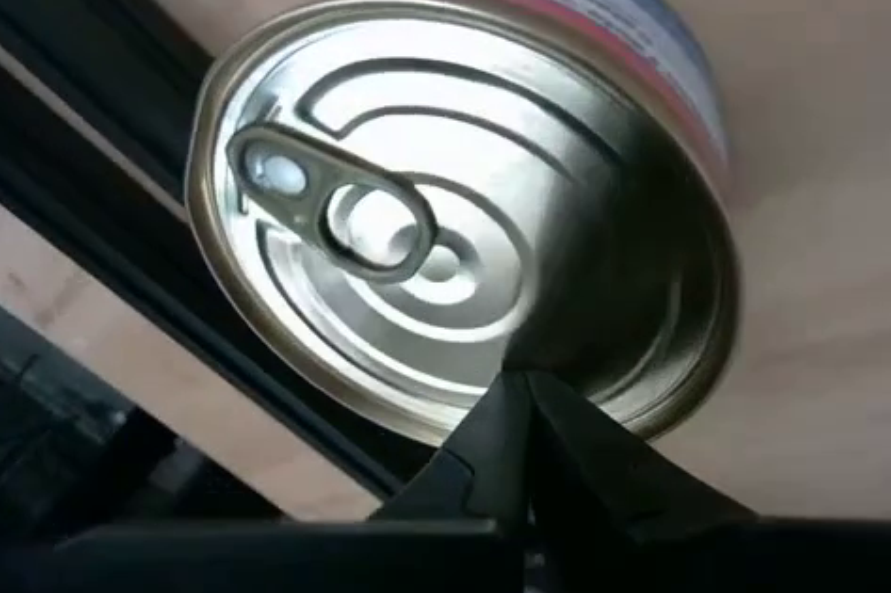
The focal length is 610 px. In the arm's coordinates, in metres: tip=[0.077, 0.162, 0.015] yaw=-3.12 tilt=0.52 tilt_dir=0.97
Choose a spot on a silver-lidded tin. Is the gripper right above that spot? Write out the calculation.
Silver-lidded tin: at (456, 177)
Where the gripper would land: (571, 288)
Error right in the image ≈ -0.016 m
Error up in the image ≈ 0.038 m
Image right, in the arm's axes = (cos(yaw), sin(yaw)) = (cos(-3.12), sin(-3.12)) = (-1.000, -0.022)
Image up, in the arm's axes = (-sin(yaw), cos(yaw)) = (0.022, -1.000)
Move = error right * image right + error up * image up = -0.016 * (-1.000, -0.022) + 0.038 * (0.022, -1.000) = (0.017, -0.038) m
New position = tip + move = (0.077, 0.162) + (0.017, -0.038) = (0.094, 0.124) m
Length of the move = sqrt(0.017^2 + (-0.038)^2) = 0.042 m
Lined up (within 0.02 m)? 0.042 >= 0.02, so no
